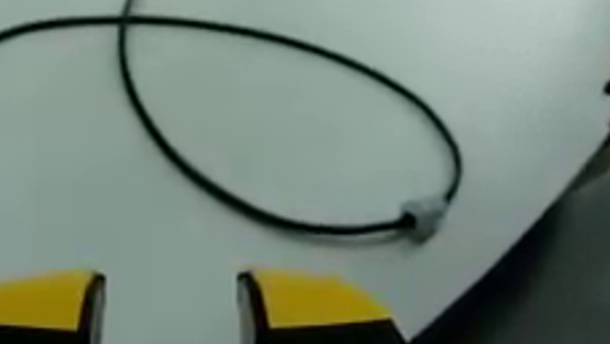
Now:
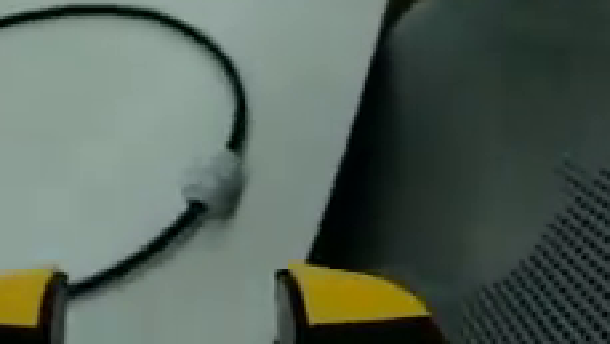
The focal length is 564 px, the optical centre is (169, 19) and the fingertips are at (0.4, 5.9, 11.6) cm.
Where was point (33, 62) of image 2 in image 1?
[315, 81]
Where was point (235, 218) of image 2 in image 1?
[424, 246]
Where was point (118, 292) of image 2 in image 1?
[327, 247]
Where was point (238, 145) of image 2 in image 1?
[449, 199]
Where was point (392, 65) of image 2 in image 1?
[563, 217]
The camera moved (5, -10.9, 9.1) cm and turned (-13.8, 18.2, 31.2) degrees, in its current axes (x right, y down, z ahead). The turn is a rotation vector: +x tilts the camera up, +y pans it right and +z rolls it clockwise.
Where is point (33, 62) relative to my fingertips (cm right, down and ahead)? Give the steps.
Same point in image 1: (315, 81)
Lens distortion: small
Corrected for the turn = (315, 81) rotated by (13.8, -18.2, -31.2) degrees = (115, -86)
Parallax in y = -86 − 62 = -148 px
Pixels from centre = -86 − 19 = -105 px
Depth = (focal length × move down − pixels from centre × move ahead) / parallax = (564 × (-10.9) − (-105) × 9.1) / (-148) = (-6147.6 − (-955.5)) / (-148) = -5192.1 / (-148) = 35.1 cm
Right of the camera ≈ -8.7 cm
Down from the camera ≈ 2.8 cm
From the fingertips = (right, down, depth) − fingertips = (-8.7, 2.8, 35.1) − (0.4, 5.9, 11.6) = (-9.1, -3.1, 23.5) cm
Would closing now pinch that exact spot? no
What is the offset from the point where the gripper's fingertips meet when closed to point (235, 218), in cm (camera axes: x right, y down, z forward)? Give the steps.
Same point in image 1: (424, 246)
Lens distortion: large, but it has little effect on this depth
Corrected for the turn = (424, 246) rotated by (13.8, -18.2, -31.2) degrees = (265, -6)
Parallax in y = -6 − 218 = -224 px
Pixels from centre = -6 − 19 = -25 px
Depth = (focal length × move down − pixels from centre × move ahead) / parallax = (564 × (-10.9) − (-25) × 9.1) / (-224) = (-6147.6 − (-227.5)) / (-224) = -5920.1 / (-224) = 26.4 cm
Right of the camera ≈ 3.2 cm
Down from the camera ≈ 9.8 cm
From the fingertips = (right, down, depth) − fingertips = (3.2, 9.8, 26.4) − (0.4, 5.9, 11.6) = (2.8, 3.9, 14.8) cm
Would closing now pinch that exact spot? no
